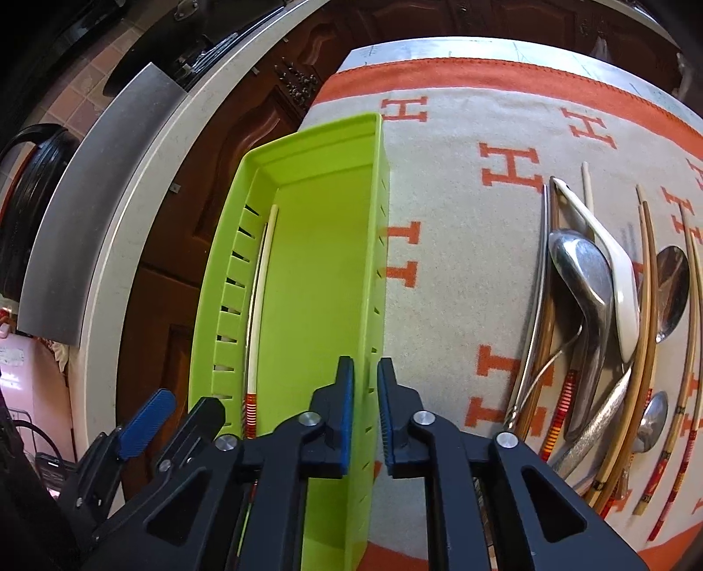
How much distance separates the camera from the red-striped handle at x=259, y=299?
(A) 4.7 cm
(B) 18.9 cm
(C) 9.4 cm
B
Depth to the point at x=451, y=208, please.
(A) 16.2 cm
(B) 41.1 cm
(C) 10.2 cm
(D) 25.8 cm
A
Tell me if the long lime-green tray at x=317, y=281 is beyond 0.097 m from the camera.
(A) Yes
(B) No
A
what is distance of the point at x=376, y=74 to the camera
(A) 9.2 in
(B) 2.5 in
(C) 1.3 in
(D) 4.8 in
A
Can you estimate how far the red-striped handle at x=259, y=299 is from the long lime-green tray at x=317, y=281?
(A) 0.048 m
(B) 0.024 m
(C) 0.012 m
A
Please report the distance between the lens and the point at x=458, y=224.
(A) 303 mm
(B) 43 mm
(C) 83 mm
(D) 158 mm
D
